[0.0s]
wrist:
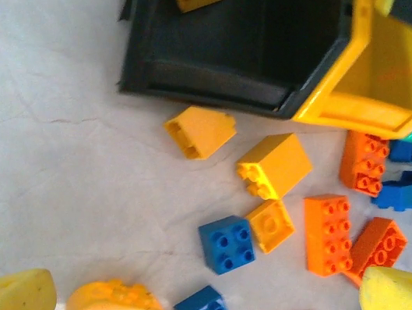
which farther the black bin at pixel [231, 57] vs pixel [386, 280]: the black bin at pixel [231, 57]
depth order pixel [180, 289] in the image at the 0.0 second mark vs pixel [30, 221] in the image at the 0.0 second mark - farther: pixel [180, 289] in the image at the 0.0 second mark
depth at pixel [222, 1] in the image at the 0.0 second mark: 9.0 inches
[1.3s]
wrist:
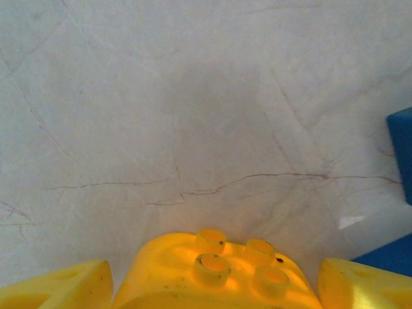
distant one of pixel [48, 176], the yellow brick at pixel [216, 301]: pixel [48, 176]
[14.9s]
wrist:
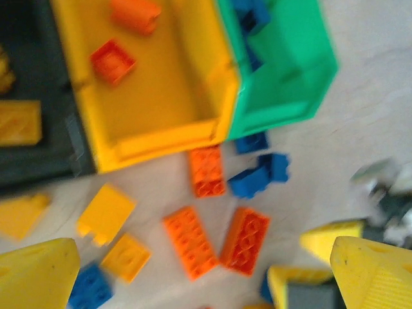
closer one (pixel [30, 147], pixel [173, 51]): pixel [30, 147]
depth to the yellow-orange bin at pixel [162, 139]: 8.5 inches
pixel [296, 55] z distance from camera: 11.2 inches
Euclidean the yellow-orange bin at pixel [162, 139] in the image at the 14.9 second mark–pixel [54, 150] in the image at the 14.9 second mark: 3.8 inches
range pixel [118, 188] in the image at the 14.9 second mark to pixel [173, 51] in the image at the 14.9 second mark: 6.1 inches
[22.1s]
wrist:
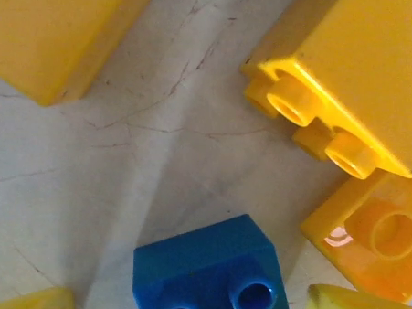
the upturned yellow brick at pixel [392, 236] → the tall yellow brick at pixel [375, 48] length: 2.1 inches
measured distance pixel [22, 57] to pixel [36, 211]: 1.8 inches
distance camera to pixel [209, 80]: 3.4 inches
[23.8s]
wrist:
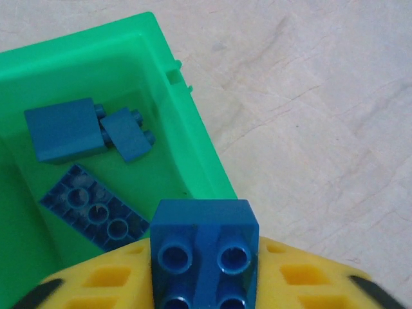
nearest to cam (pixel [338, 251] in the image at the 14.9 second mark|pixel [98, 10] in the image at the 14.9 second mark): pixel [338, 251] in the image at the 14.9 second mark
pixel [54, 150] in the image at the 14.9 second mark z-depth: 8.7 inches
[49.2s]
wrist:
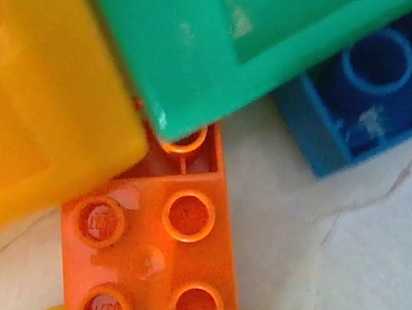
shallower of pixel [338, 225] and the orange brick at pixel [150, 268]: the orange brick at pixel [150, 268]
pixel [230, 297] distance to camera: 3.1 inches
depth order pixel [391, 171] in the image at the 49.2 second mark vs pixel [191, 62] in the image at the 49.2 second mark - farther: pixel [391, 171] in the image at the 49.2 second mark
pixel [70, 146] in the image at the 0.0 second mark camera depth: 7.4 inches
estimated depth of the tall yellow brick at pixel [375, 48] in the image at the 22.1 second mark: 2.3 inches
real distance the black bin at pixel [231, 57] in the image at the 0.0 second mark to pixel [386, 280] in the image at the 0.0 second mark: 7.3 inches
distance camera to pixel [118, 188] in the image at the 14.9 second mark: 9.4 inches
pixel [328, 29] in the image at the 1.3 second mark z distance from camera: 3.4 inches
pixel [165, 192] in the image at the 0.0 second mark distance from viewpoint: 8.3 inches
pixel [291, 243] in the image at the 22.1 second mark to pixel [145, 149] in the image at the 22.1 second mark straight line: 1.8 inches
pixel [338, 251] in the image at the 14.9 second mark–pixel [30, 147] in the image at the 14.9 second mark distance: 9.3 inches
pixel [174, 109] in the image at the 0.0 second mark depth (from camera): 8.5 inches
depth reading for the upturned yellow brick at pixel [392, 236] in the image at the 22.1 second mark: 3.6 inches
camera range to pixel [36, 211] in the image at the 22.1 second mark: 3.3 inches
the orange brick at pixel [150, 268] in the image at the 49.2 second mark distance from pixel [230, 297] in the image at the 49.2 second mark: 0.6 inches
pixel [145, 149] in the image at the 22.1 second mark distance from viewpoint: 3.4 inches
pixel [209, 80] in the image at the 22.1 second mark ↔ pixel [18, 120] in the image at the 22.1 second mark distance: 1.8 inches
